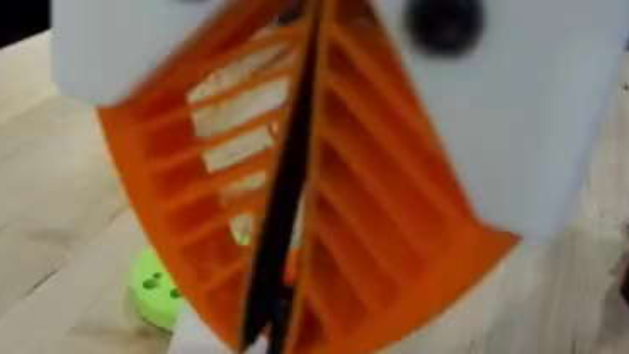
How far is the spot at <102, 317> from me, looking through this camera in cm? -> 38.4 cm
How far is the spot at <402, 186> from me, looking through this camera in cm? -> 12.1 cm
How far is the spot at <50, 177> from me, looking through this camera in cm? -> 51.8 cm
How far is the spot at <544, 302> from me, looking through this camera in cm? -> 41.7 cm
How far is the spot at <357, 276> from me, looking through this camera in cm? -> 12.8 cm
